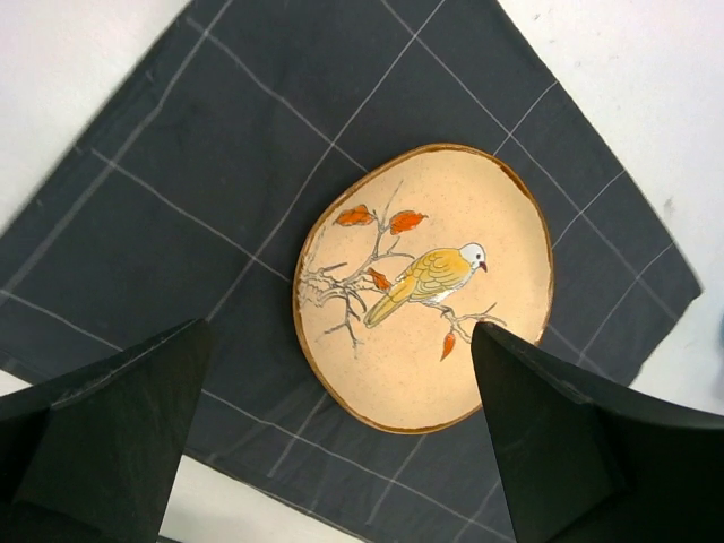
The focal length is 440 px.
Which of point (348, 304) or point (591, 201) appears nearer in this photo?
point (348, 304)

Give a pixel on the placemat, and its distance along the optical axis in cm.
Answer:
[169,204], 25.3 cm

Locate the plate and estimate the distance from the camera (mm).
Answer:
[424,286], 314 mm

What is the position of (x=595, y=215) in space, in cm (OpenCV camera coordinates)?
(19.8, -5.2, 36.5)

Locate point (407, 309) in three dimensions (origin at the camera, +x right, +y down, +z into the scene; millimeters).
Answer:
(36, 22, 314)

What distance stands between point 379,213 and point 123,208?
15.2cm

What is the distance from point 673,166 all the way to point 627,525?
0.425 m

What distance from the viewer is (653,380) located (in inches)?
17.18

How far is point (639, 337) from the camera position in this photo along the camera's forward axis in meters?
0.414

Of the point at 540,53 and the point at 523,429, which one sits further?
the point at 540,53

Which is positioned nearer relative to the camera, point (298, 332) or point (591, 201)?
point (298, 332)

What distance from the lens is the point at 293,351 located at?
0.960ft

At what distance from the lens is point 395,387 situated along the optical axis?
0.319 meters

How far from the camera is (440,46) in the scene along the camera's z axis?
0.291 m

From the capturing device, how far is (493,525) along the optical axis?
39.2 centimetres

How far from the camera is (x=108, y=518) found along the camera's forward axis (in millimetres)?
89

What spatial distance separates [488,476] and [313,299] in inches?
9.11

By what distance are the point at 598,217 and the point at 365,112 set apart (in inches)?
8.64

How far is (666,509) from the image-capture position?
0.060 metres
